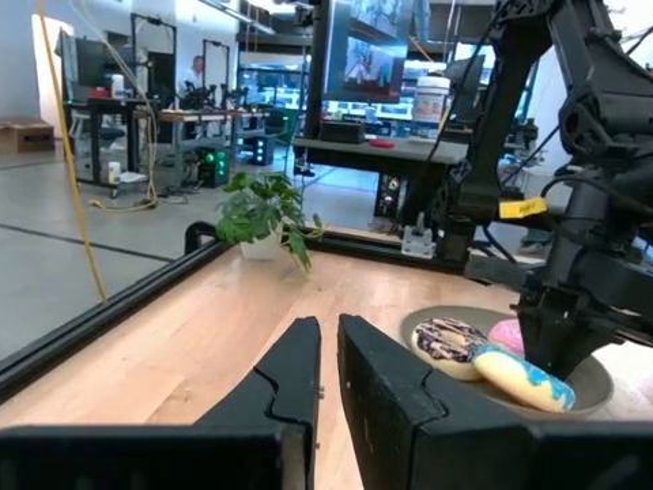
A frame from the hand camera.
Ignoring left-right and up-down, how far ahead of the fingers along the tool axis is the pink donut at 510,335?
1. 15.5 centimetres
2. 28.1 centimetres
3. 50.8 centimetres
2
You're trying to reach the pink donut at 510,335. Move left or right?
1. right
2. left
1
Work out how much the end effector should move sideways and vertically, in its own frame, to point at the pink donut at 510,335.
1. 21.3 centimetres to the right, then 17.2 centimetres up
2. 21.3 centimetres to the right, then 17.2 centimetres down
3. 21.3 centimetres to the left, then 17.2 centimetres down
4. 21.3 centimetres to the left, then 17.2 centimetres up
2
